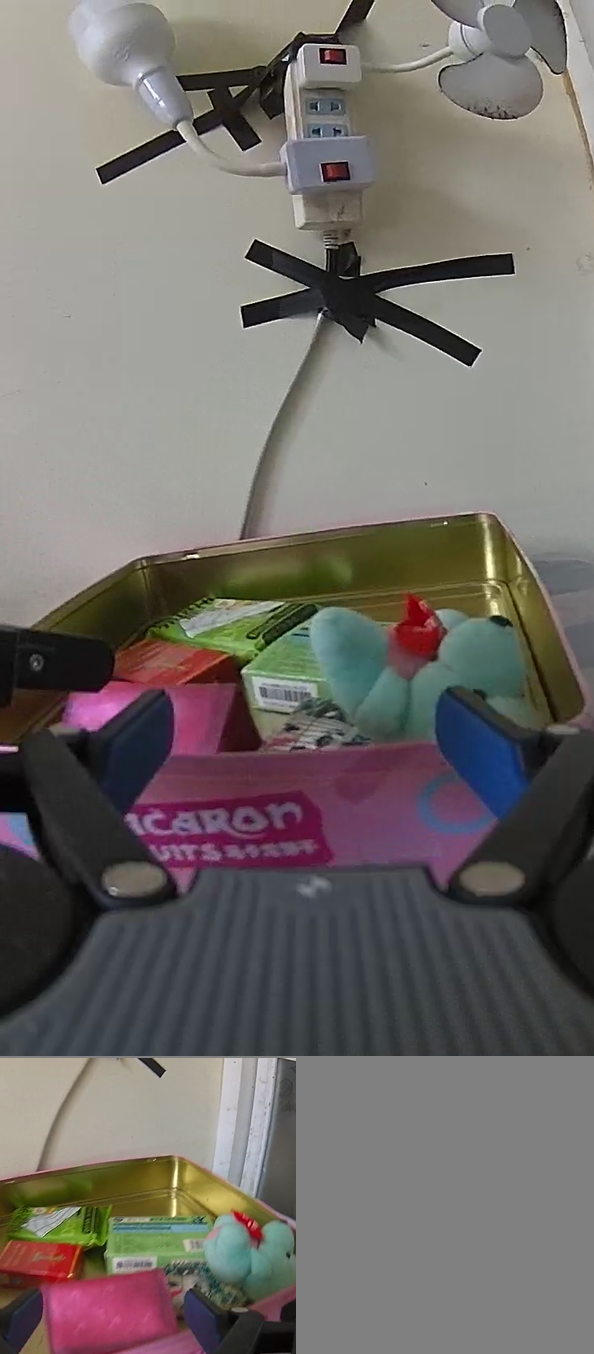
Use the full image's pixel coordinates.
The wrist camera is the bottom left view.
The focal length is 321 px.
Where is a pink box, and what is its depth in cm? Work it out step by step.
Pixel: (107, 1314)
Endpoints: (46, 1326), (173, 1305)
Apparent span = √((173 - 46)² + (1326 - 1305)²) = 129 px
Actual span ≈ 9.4 cm
Distance = focal length · actual span / apparent span = 321 · 9.4 / 129 = 23.4 cm
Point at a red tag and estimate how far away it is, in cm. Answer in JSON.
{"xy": [247, 1225], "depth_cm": 25.3}
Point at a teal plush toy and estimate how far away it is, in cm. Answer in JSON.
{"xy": [252, 1256], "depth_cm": 24.0}
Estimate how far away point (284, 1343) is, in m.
0.08
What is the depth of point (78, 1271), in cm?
30.7
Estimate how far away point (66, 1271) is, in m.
0.29
